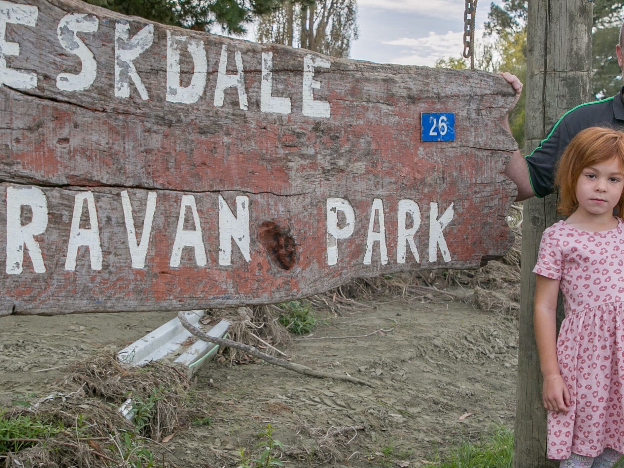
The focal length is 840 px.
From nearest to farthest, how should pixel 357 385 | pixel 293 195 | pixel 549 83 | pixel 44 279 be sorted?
pixel 44 279 < pixel 293 195 < pixel 549 83 < pixel 357 385

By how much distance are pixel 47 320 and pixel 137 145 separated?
14.6ft

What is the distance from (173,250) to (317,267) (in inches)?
16.5

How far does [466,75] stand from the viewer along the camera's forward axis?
248cm

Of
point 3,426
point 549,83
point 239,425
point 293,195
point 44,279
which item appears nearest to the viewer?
point 44,279

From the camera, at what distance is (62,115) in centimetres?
185

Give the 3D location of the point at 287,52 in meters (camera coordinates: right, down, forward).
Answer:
(-0.06, -0.47, 2.16)

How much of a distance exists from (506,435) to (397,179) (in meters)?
3.36

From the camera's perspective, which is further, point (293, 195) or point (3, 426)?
point (3, 426)

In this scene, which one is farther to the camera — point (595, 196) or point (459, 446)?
point (459, 446)

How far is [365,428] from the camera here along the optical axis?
17.2 ft

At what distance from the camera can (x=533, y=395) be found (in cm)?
278

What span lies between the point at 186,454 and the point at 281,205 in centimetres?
262

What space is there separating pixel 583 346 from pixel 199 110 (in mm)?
1342

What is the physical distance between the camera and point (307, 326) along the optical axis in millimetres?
7410

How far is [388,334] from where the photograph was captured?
24.1ft

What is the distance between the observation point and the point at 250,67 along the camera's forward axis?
2.11 metres

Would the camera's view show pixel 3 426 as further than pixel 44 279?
Yes

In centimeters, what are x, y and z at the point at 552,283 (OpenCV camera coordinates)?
(73, 15, 253)

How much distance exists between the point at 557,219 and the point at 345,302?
227 inches

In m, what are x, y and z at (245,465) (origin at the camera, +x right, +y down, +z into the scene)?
(-0.35, 1.20, 4.33)

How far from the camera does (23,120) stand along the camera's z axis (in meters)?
1.81

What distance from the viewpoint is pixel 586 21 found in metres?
2.92
